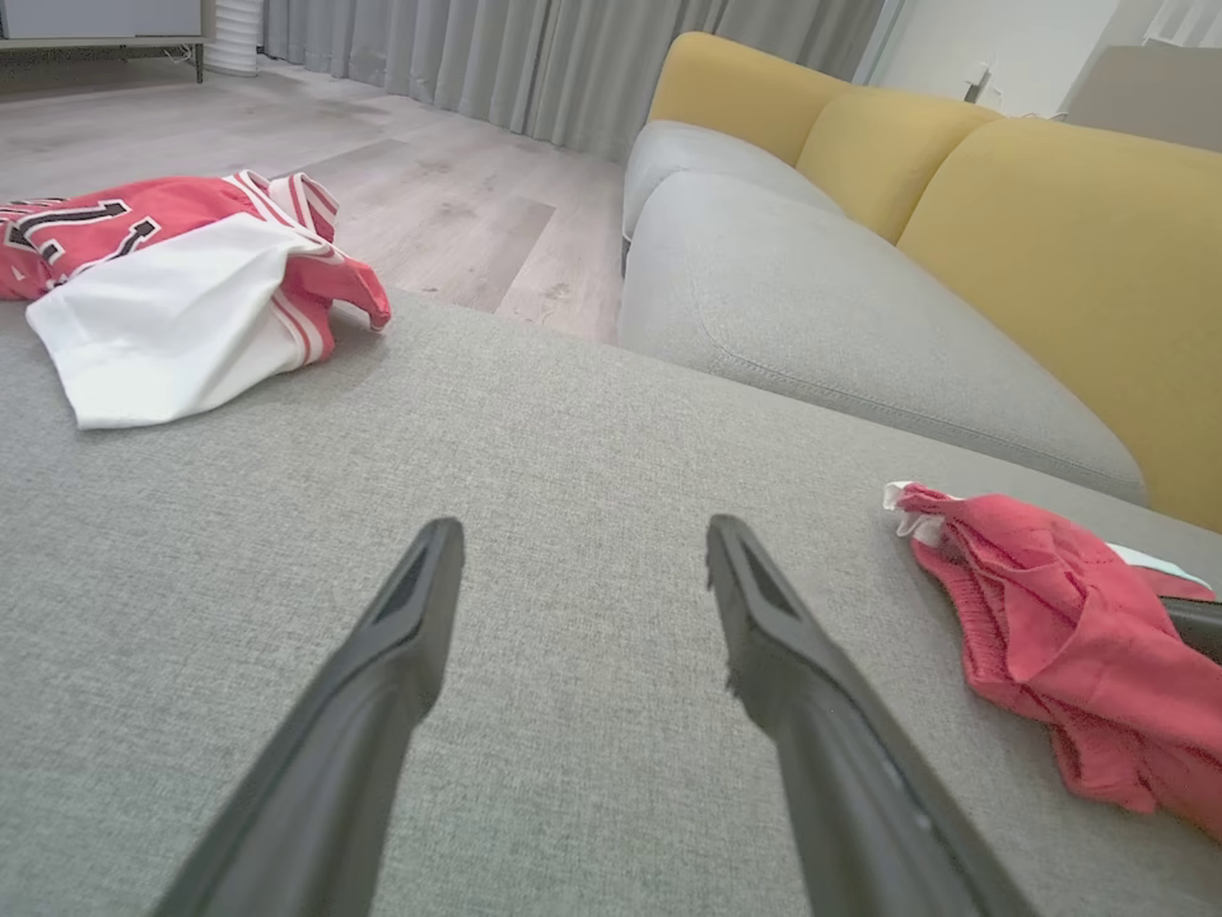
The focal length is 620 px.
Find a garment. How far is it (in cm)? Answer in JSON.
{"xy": [1172, 740], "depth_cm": 19.5}
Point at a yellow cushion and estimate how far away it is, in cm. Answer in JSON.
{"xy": [1178, 269], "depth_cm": 74.5}
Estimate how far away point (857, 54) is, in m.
3.06
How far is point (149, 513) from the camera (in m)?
0.21
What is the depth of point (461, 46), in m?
3.17
